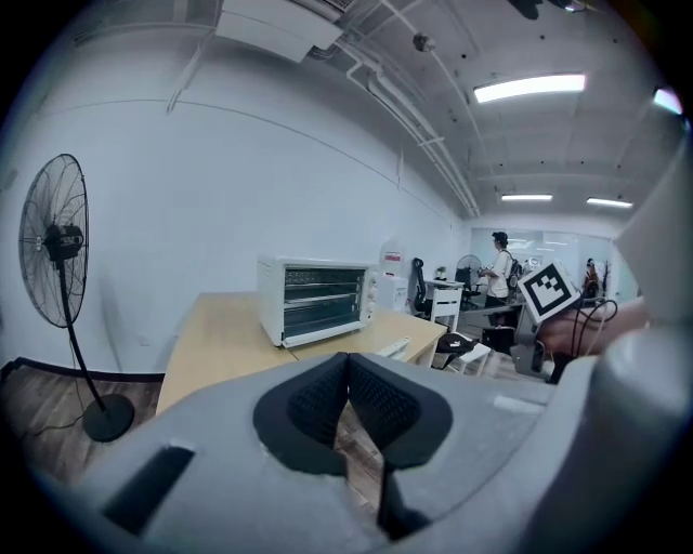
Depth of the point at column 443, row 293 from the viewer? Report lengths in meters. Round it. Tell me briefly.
Looks like 1.3 m.

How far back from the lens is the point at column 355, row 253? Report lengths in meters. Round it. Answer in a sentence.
It's roughly 1.8 m from the lens.

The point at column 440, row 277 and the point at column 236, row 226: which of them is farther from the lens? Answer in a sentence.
The point at column 440, row 277 is more distant.

